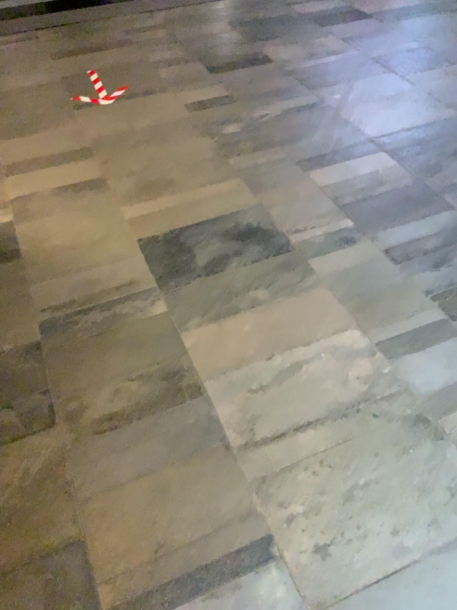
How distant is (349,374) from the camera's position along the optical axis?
1.67 meters

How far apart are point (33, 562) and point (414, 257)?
66.3 inches

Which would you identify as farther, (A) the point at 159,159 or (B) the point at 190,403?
(A) the point at 159,159

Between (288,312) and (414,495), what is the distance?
0.74 metres

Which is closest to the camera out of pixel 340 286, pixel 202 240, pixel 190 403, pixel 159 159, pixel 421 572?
pixel 421 572

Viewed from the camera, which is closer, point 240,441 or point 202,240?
point 240,441

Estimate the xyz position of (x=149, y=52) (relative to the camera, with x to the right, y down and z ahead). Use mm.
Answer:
(-545, -1728, 3553)

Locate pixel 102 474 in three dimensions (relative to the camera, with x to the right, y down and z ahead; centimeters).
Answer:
(-36, 50, 145)

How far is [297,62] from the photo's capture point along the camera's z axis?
11.2 ft

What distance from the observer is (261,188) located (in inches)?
94.8

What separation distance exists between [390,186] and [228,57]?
5.70 ft

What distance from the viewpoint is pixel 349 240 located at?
214 cm

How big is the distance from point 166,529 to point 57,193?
1.69 m

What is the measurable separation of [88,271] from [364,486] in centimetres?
130

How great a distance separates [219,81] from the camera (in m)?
3.26

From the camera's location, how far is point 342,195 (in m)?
2.36

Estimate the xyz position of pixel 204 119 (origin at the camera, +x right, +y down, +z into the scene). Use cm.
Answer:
(-13, -103, 290)

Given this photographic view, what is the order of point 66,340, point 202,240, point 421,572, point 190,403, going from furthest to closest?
point 202,240 > point 66,340 > point 190,403 > point 421,572

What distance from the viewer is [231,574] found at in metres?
1.26

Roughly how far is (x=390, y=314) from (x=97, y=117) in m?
2.09

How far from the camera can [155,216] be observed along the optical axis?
2.28m

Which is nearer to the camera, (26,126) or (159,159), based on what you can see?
(159,159)

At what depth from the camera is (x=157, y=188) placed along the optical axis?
243cm
